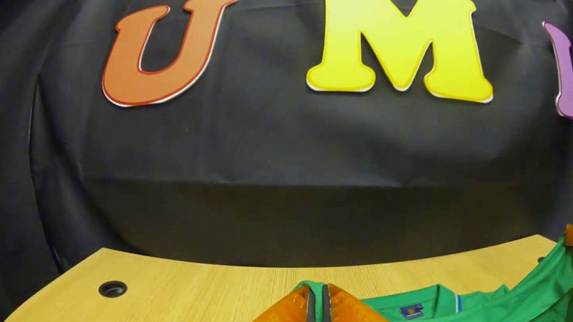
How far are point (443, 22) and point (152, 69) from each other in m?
0.553

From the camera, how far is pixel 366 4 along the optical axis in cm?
35.9

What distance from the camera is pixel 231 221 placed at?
0.398m

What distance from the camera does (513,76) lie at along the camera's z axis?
0.328 meters

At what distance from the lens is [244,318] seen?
0.266m

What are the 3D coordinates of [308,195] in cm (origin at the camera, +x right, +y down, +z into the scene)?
(3.3, 5.9, 38.0)

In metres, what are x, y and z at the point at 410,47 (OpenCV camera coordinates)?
(0.198, -0.225, 0.350)

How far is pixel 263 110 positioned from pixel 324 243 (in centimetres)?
26.2

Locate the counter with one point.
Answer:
[165,310]

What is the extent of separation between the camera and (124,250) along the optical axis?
44.6 centimetres

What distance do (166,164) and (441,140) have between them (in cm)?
45.9

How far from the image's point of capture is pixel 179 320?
24.7cm

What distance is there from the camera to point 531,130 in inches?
12.58

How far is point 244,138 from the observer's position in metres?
0.386

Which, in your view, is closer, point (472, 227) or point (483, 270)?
point (483, 270)

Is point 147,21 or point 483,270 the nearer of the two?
point 483,270

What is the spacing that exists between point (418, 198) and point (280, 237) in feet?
0.787
